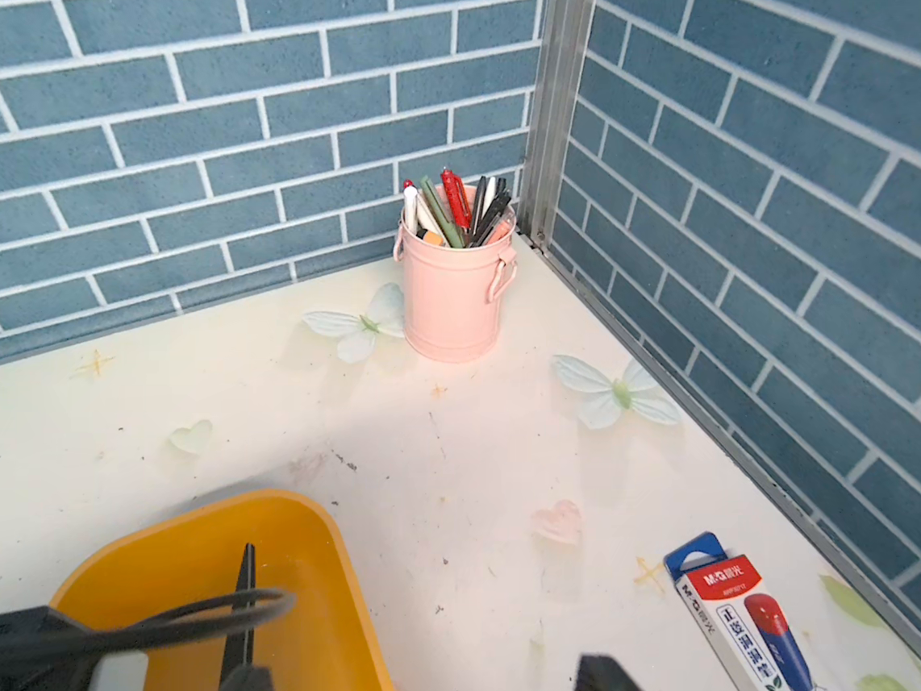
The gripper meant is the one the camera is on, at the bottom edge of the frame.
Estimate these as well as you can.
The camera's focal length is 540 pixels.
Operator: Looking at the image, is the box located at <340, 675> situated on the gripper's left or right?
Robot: left
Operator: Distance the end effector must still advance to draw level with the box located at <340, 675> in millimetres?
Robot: 157 millimeters
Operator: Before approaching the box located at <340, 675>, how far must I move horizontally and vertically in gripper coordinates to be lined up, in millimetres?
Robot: 43 millimeters left, 216 millimeters down
